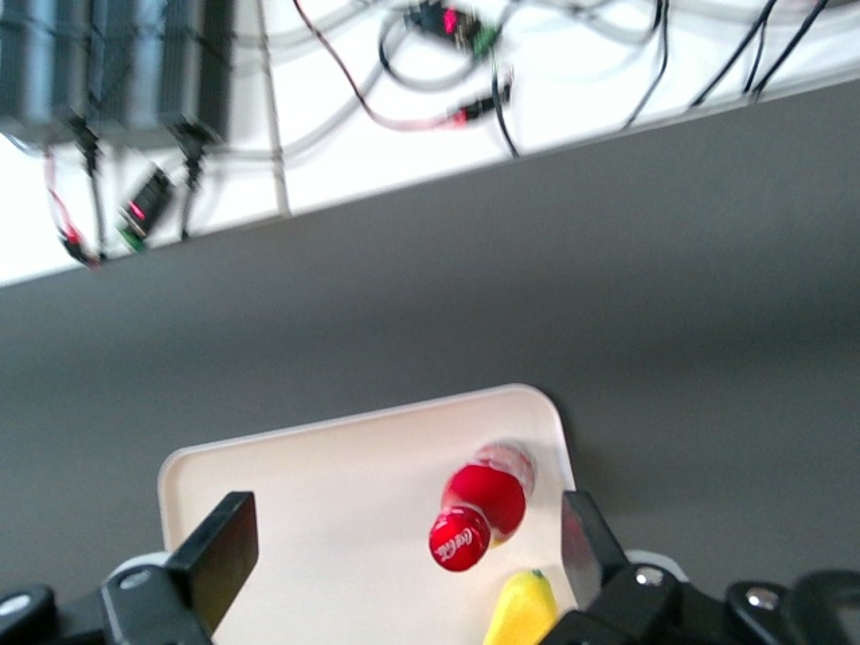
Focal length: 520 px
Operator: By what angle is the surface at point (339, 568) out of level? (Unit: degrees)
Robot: around 0 degrees
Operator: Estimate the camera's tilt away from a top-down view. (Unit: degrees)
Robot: around 15 degrees
